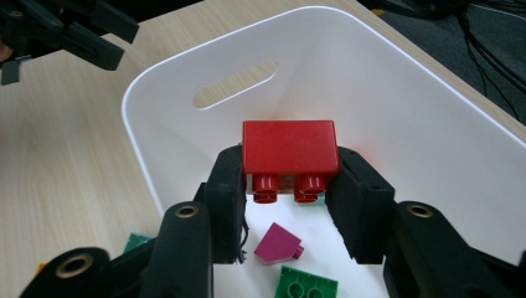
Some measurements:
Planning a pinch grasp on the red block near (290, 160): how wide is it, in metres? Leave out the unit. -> 0.031
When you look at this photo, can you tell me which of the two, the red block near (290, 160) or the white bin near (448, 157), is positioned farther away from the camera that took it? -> white bin
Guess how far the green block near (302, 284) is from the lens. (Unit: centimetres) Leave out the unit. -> 22.0
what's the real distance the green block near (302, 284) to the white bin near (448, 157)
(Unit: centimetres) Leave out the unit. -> 14.8
